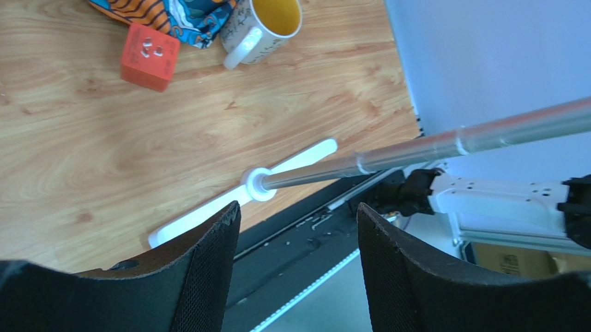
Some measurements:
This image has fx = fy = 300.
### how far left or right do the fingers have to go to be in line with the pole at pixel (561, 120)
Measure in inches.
right by 5.9 inches

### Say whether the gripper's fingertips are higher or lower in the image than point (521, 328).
higher

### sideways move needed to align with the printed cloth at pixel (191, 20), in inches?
left by 6.3 inches

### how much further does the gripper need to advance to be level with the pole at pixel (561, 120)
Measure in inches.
2.0 inches

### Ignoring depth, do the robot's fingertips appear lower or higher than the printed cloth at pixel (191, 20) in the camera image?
lower

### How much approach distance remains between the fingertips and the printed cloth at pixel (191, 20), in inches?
14.3 inches

